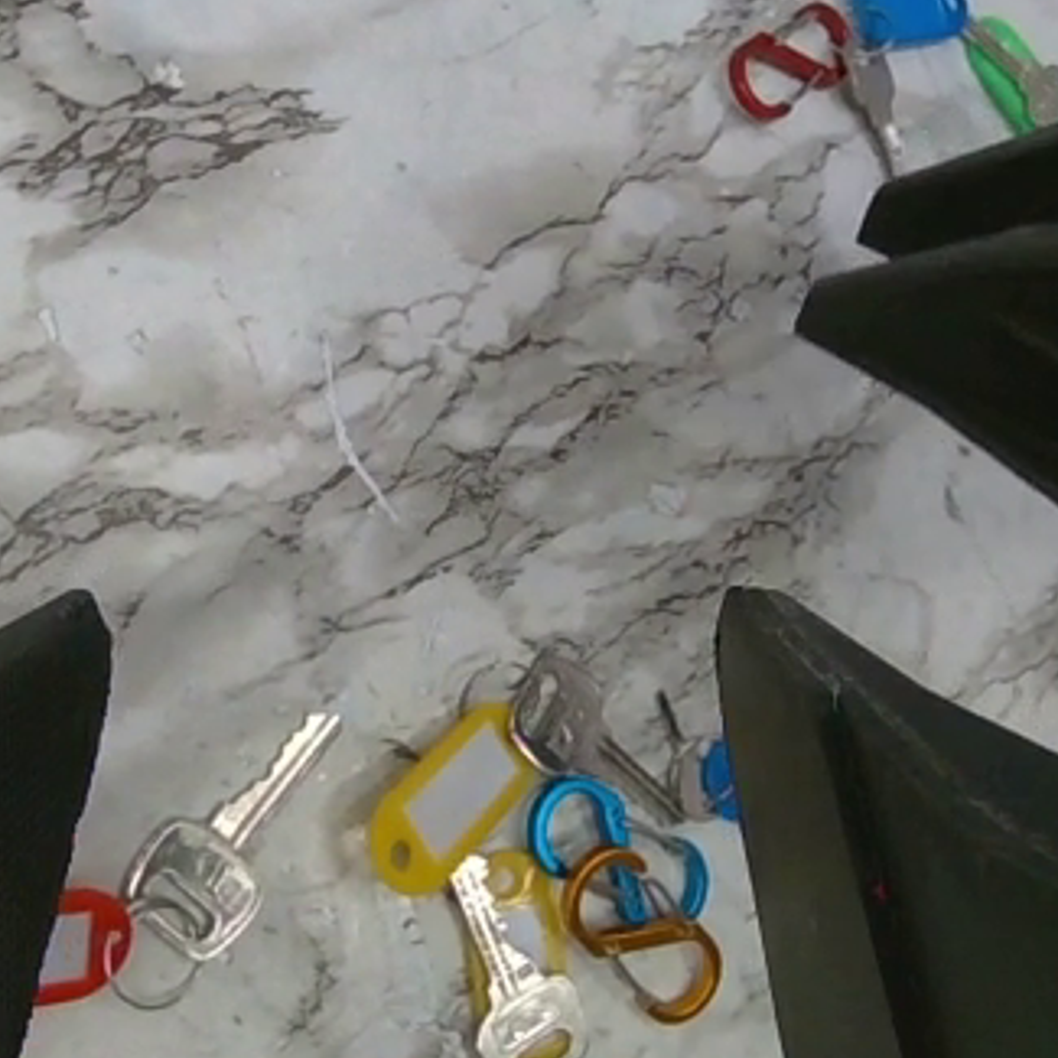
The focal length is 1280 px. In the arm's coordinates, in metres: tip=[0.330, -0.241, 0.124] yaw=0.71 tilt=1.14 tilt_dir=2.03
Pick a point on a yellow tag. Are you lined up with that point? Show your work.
Yellow tag: at (444, 808)
Where the gripper would land if it went straight down: (156, 658)
Offset right in the image ≈ 0.058 m
Offset up in the image ≈ -0.030 m
Image right, in the arm's axes = (cos(yaw), sin(yaw)) = (cos(0.71), sin(0.71)) = (0.758, 0.652)
Image up, in the arm's axes = (-sin(yaw), cos(yaw)) = (-0.652, 0.758)
Move = offset right · image right + offset up · image up = 0.058 · (0.758, 0.652) + (-0.030) · (-0.652, 0.758) = (0.064, 0.015) m
Goal = tip + move = (0.330, -0.241) + (0.064, 0.015) = (0.394, -0.226) m
Distance to move = √(0.064² + 0.015²) = 0.066 m
Lined up (within 0.02 m)? 0.066 ≥ 0.02, so no
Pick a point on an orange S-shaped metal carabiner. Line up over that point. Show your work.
Orange S-shaped metal carabiner: at (626, 939)
Where the gripper would land if it went straight down: (156, 658)
Offset right in the image ≈ 0.103 m
Offset up in the image ≈ -0.060 m
Image right, in the arm's axes = (cos(yaw), sin(yaw)) = (cos(0.71), sin(0.71)) = (0.758, 0.652)
Image up, in the arm's axes = (-sin(yaw), cos(yaw)) = (-0.652, 0.758)
Move = offset right · image right + offset up · image up = 0.103 · (0.758, 0.652) + (-0.060) · (-0.652, 0.758) = (0.117, 0.022) m
Goal = tip + move = (0.330, -0.241) + (0.117, 0.022) = (0.447, -0.219) m
Distance to move = √(0.117² + 0.022²) = 0.119 m
Already lined up (within 0.02 m)? 0.119 ≥ 0.02, so no
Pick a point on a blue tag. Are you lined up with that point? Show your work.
Blue tag: at (913, 4)
Where the gripper would land if it went straight down: (156, 658)
Offset right in the image ≈ 0.206 m
Offset up in the image ≈ 0.187 m
Image right, in the arm's axes = (cos(yaw), sin(yaw)) = (cos(0.71), sin(0.71)) = (0.758, 0.652)
Image up, in the arm's axes = (-sin(yaw), cos(yaw)) = (-0.652, 0.758)
Move = offset right · image right + offset up · image up = 0.206 · (0.758, 0.652) + 0.187 · (-0.652, 0.758) = (0.034, 0.276) m
Goal = tip + move = (0.330, -0.241) + (0.034, 0.276) = (0.364, 0.035) m
Distance to move = √(0.034² + 0.276²) = 0.278 m
Lined up (within 0.02 m)? 0.278 ≥ 0.02, so no
